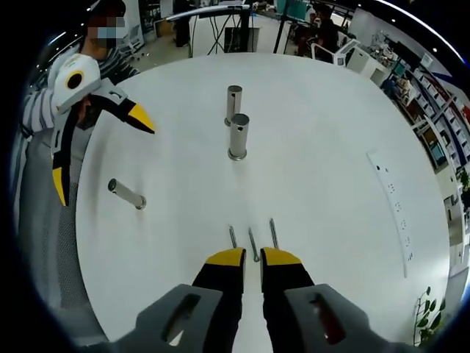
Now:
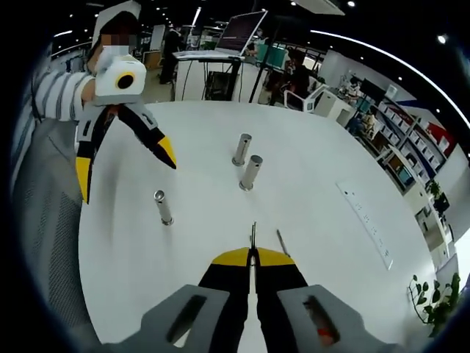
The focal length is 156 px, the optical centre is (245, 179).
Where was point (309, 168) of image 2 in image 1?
[333, 130]
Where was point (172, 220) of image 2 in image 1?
[144, 204]
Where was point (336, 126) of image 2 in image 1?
[370, 83]
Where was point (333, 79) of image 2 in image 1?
[365, 37]
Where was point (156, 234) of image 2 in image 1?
[131, 218]
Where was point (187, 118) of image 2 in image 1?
[182, 78]
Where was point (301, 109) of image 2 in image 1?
[331, 63]
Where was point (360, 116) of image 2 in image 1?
[394, 79]
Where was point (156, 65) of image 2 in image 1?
[169, 31]
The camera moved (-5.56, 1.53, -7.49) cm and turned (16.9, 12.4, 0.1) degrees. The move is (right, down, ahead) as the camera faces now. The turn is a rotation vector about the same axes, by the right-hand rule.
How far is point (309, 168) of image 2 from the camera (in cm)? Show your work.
Match in image 1: (333, 130)
Lens distortion: too large to triangulate
Estimated depth ≈ 37.4 cm
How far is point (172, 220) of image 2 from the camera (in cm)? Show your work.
Match in image 1: (144, 204)
Lens distortion: too large to triangulate
Estimated depth ≈ 19.6 cm
